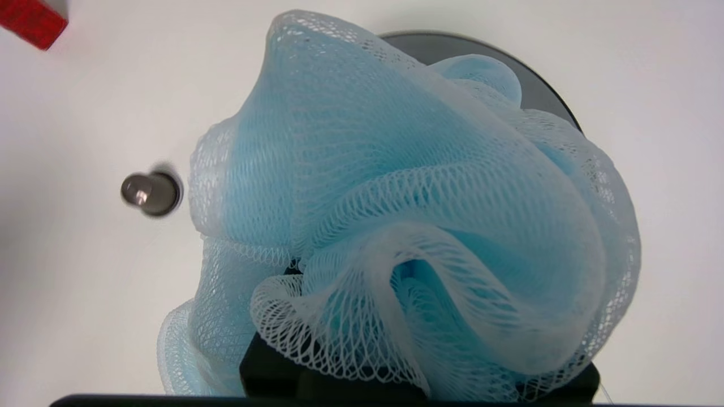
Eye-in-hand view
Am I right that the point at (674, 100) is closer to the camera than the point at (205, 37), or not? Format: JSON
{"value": true}
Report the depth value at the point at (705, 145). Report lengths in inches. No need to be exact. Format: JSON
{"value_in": 10}
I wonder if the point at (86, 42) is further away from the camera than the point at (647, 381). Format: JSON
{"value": true}
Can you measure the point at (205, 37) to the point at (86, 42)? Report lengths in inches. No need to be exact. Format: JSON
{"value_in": 4}
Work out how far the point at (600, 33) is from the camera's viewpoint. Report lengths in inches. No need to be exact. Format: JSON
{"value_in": 12}
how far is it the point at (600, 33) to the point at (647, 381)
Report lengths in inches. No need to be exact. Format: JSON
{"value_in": 10}
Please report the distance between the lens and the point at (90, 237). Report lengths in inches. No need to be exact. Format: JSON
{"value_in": 11}
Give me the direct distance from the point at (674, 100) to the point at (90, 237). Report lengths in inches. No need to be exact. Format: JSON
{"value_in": 18}
